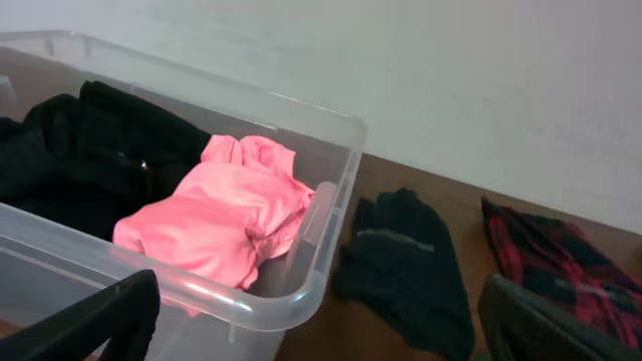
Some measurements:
Input: Can you tell if pixel <498, 253> is closer to the camera than pixel <396, 316>? Return a boolean.
Output: false
Input: Please verify whether the lens is less than 18 cm from pixel <359, 321>. Return a boolean.
Output: false
Input: What is the distance between the camera and pixel <600, 79> in centimeters? Just the number.
Output: 50.0
Input: How far is pixel <498, 253> located from pixel <600, 79> in centimeters? Just the number.
Output: 34.0
